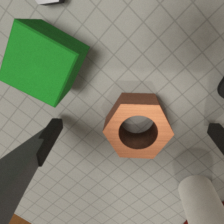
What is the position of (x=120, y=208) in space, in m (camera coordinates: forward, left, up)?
(0.179, -0.008, -0.089)

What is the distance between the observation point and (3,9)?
114 millimetres

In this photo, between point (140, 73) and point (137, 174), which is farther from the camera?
point (137, 174)

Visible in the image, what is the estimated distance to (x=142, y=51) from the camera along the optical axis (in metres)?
0.118

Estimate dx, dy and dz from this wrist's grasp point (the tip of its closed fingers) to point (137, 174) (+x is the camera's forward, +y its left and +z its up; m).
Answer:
(0.028, -0.006, -0.043)

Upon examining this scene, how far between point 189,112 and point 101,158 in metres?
0.075

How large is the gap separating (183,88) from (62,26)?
85 millimetres

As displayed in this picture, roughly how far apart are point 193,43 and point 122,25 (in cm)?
4.4

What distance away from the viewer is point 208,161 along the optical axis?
14.9cm

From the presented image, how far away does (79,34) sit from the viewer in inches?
4.62

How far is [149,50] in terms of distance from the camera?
0.387 ft

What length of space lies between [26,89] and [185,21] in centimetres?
9.6

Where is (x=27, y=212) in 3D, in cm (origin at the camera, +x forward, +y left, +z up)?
(19.0, 8.2, -9.8)

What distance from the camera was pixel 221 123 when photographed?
0.443 ft

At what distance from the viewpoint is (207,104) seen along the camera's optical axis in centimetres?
13.0

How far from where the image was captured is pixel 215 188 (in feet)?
0.526

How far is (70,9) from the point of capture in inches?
4.40

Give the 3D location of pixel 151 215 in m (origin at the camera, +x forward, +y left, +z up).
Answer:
(0.180, -0.037, -0.096)

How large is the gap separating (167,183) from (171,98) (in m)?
0.077

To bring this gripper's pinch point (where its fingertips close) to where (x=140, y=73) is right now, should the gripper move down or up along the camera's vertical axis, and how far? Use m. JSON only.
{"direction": "up", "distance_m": 0.034}

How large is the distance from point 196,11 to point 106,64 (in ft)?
0.193
